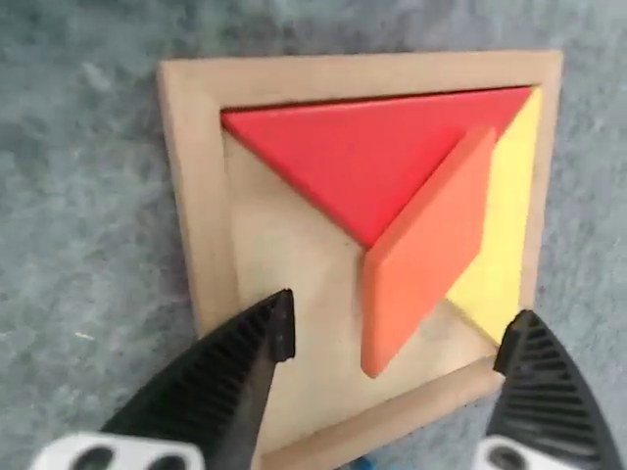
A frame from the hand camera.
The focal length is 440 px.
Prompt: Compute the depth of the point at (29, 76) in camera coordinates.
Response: 8.5 centimetres

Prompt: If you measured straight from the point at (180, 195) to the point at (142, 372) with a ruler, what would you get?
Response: 4.7 centimetres

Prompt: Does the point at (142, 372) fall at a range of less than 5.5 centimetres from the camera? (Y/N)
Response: N

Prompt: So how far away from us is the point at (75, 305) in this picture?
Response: 10.0 centimetres

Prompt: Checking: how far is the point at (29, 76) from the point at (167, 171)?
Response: 3.1 centimetres

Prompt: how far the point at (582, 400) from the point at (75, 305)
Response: 10.6 centimetres

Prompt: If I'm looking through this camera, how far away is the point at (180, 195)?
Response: 9.9 centimetres

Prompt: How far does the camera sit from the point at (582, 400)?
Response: 8.5 centimetres

